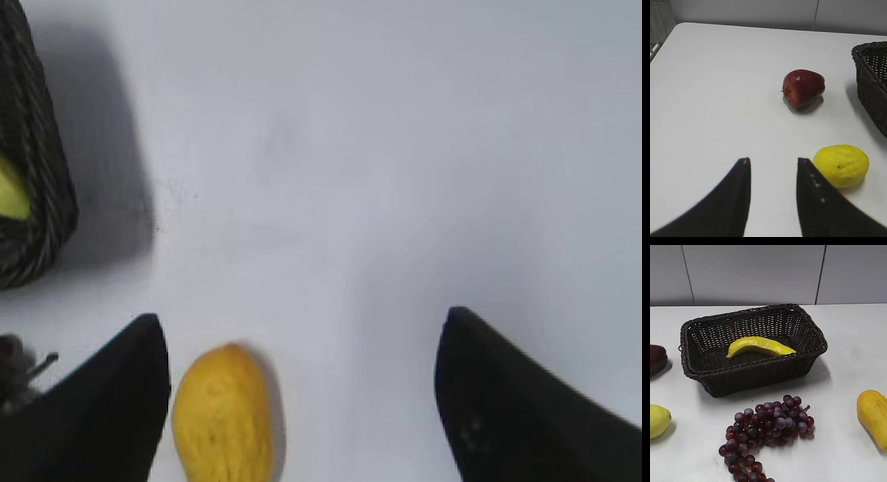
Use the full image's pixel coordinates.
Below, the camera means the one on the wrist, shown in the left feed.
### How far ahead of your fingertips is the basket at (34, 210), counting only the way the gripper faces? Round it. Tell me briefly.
Estimated 16 centimetres.

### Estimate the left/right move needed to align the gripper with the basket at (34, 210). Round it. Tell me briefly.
Approximately 14 centimetres to the left.

